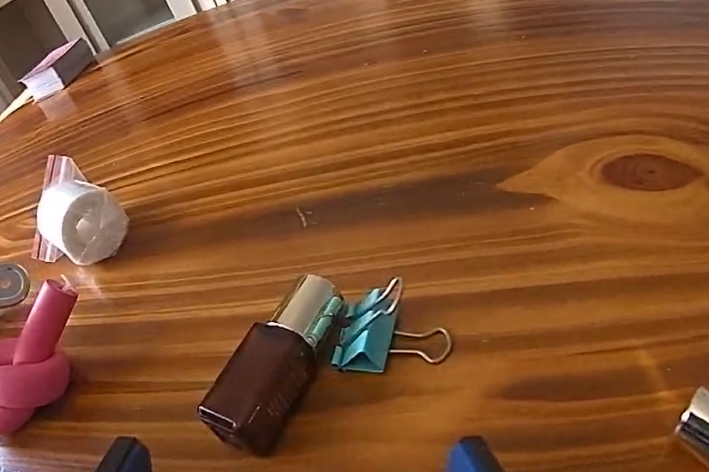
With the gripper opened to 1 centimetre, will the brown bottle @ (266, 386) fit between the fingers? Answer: no
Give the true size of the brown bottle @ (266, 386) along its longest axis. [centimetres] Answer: 6.2 centimetres
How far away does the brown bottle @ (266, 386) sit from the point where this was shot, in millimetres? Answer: 153 millimetres
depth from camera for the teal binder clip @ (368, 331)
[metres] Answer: 0.161 metres
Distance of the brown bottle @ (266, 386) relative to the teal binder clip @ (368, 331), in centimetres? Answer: 3.5 centimetres
